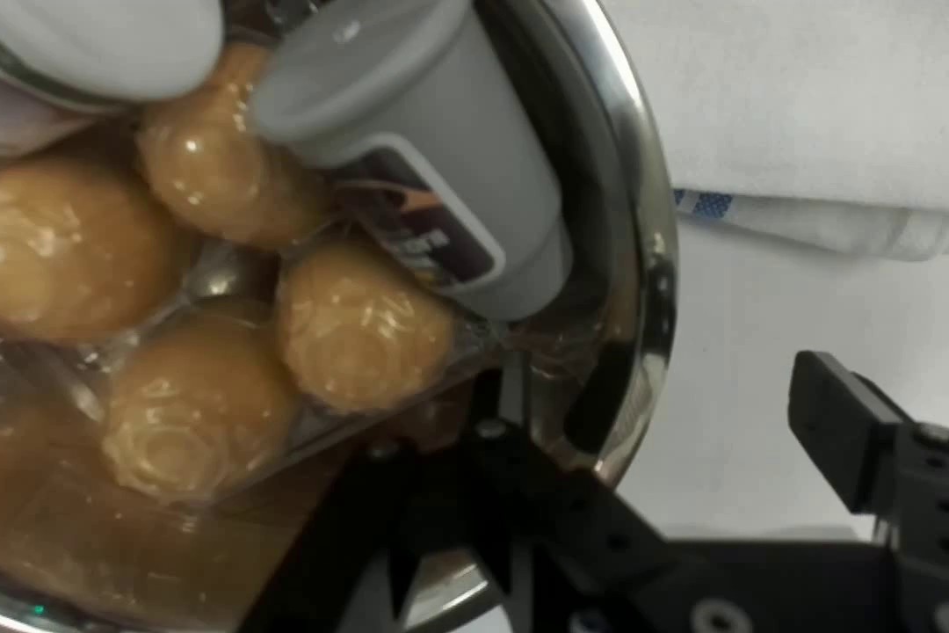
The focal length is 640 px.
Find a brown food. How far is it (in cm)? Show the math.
Pixel: (367, 328)
Edges: (286, 273), (425, 389)
Apparent size = √((425 - 286)² + (389 - 273)²) = 181 px
Real size ≈ 3.7 cm
Depth = focal length · real size / apparent size = 640 · 3.7 / 181 = 13.1 cm
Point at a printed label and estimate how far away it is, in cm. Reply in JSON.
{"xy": [394, 192], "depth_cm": 10.7}
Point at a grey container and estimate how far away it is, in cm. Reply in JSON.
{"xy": [383, 98], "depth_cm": 9.5}
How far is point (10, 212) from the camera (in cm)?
11.5
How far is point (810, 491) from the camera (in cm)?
24.3
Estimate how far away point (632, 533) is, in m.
0.088
